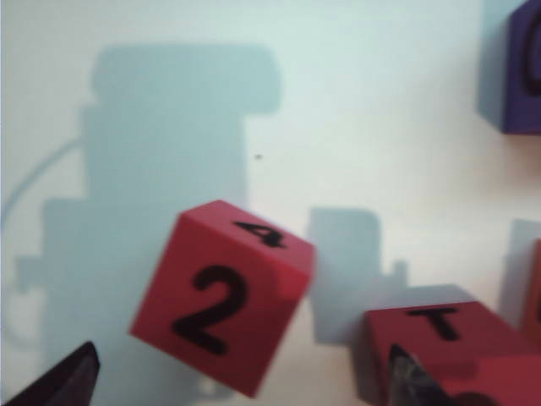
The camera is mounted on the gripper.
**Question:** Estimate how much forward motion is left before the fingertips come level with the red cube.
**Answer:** 3.6 cm

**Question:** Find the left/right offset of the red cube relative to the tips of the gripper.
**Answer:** Left 1.1 cm

